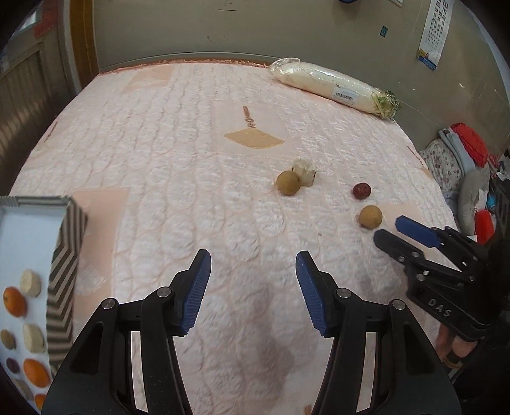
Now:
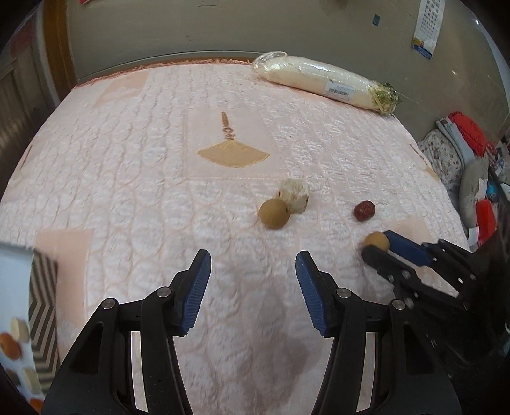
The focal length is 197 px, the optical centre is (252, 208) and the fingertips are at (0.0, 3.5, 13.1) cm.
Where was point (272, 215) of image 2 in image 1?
[287, 182]
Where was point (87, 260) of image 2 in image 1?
[122, 211]
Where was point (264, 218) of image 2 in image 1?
[281, 185]
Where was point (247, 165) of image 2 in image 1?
[266, 148]
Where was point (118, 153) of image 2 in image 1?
[152, 130]
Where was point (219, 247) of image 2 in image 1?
[243, 205]
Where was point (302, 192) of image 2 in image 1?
[310, 169]
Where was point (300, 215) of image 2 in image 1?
[308, 187]
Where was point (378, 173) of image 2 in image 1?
[376, 165]
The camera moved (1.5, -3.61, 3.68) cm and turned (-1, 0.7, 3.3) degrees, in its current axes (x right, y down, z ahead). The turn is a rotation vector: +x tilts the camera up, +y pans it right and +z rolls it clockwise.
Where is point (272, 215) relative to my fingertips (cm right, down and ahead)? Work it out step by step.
Same point in image 1: (287, 182)
Lens distortion: small
With the camera's turn undone = (287, 182) rotated by (1, -0.7, -3.3) degrees = (283, 177)
Shift in y = 177 - 215 = -38 px
Pixels from centre = 177 - 208 = -31 px
Depth = (focal length × move down - pixels from centre × move ahead) / shift = (197 × (-3.61) - (-31) × 3.68) / (-38) = (-711.17 - (-114.08)) / (-38) = -597.09 / (-38) = 15.7 cm
Right of the camera = (x - centre x) × depth / focal length = (272 - 252) × 15.7 / 197 = 1.6 cm
Down from the camera = (y - centre y) × depth / focal length = (215 - 208) × 15.7 / 197 = 0.6 cm
From the fingertips = (right, down, depth) - fingertips = (1.6, 0.6, 15.7) - (0.0, 3.5, 13.1) = (1.6, -2.9, 2.6) cm
Between the fingers? no
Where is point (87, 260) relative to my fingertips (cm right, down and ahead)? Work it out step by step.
Same point in image 1: (122, 211)
Lens distortion: too large to triangulate
Estimated depth ≈ 12.1 cm
Right of the camera ≈ -14.2 cm
Down from the camera ≈ 4.4 cm
From the fingertips = (right, down, depth) - fingertips = (-14.2, 4.4, 12.1) - (0.0, 3.5, 13.1) = (-14.2, 0.9, -1.0) cm
Between the fingers? no
